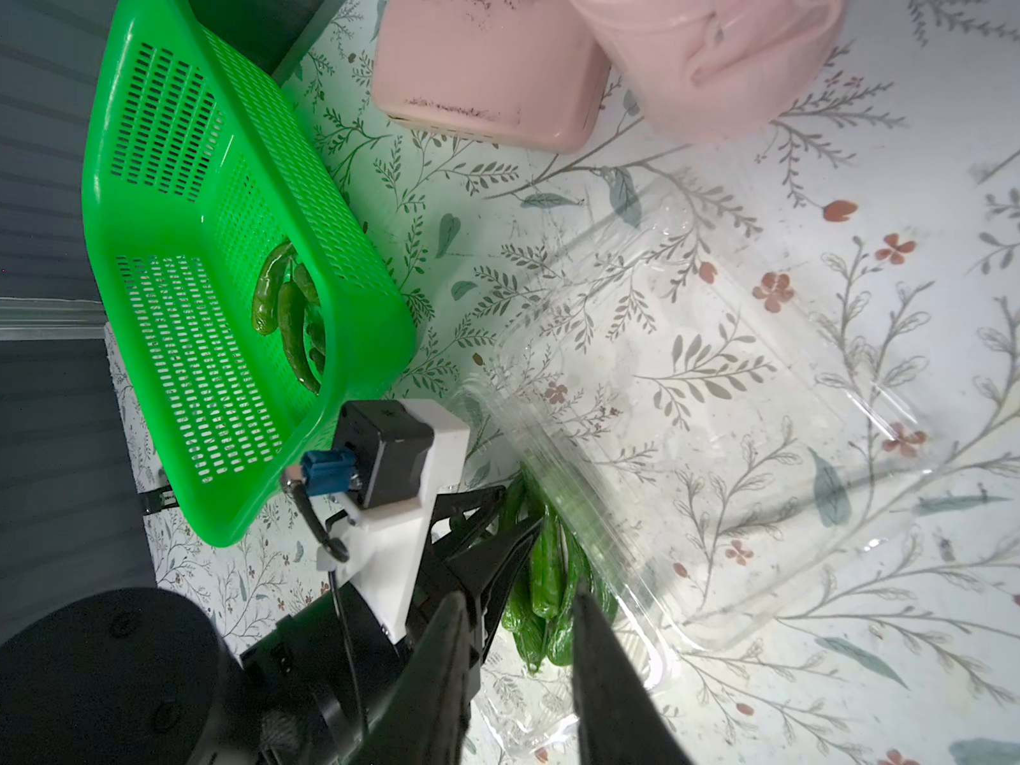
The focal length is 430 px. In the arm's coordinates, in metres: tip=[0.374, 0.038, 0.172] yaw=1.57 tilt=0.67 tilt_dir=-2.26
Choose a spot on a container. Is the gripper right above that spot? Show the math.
Container: pixel (693, 407)
Going straight down, the gripper lands at: (683, 459)
Offset right in the picture ≈ 0.004 m
Offset up in the picture ≈ 0.027 m
Picture right, in the arm's axes = (cos(yaw), sin(yaw)) = (cos(1.57), sin(1.57)) = (0.001, 1.000)
Picture up, in the arm's axes = (-sin(yaw), cos(yaw)) = (-1.000, 0.001)
Move = offset right × picture right + offset up × picture up = 0.004 × (0.001, 1.000) + 0.027 × (-1.000, 0.001) = (-0.027, 0.004) m
Target = tip + move = (0.374, 0.038) + (-0.027, 0.004) = (0.347, 0.042) m
Distance to move = √((-0.027)² + 0.004²) = 0.027 m
Lined up (within 0.02 m)? 0.027 ≥ 0.02, so no
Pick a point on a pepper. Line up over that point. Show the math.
Pepper: pixel (268, 282)
Going straight down, the gripper lands at: (683, 459)
Offset right in the picture ≈ -0.360 m
Offset up in the picture ≈ 0.111 m
Picture right, in the arm's axes = (cos(yaw), sin(yaw)) = (cos(1.57), sin(1.57)) = (0.001, 1.000)
Picture up, in the arm's axes = (-sin(yaw), cos(yaw)) = (-1.000, 0.001)
Move = offset right × picture right + offset up × picture up = -0.360 × (0.001, 1.000) + 0.111 × (-1.000, 0.001) = (-0.111, -0.360) m
Target = tip + move = (0.374, 0.038) + (-0.111, -0.360) = (0.263, -0.322) m
Distance to move = √((-0.111)² + (-0.360)²) = 0.377 m
Already lined up (within 0.02 m)? 0.377 ≥ 0.02, so no
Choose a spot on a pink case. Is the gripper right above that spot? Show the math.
Pink case: pixel (489, 70)
Going straight down, the gripper lands at: (683, 459)
Offset right in the picture ≈ -0.104 m
Offset up in the picture ≈ 0.205 m
Picture right, in the arm's axes = (cos(yaw), sin(yaw)) = (cos(1.57), sin(1.57)) = (0.001, 1.000)
Picture up, in the arm's axes = (-sin(yaw), cos(yaw)) = (-1.000, 0.001)
Move = offset right × picture right + offset up × picture up = -0.104 × (0.001, 1.000) + 0.205 × (-1.000, 0.001) = (-0.205, -0.104) m
Target = tip + move = (0.374, 0.038) + (-0.205, -0.104) = (0.169, -0.066) m
Distance to move = √((-0.205)² + (-0.104)²) = 0.230 m
Lined up (within 0.02 m)? 0.230 ≥ 0.02, so no
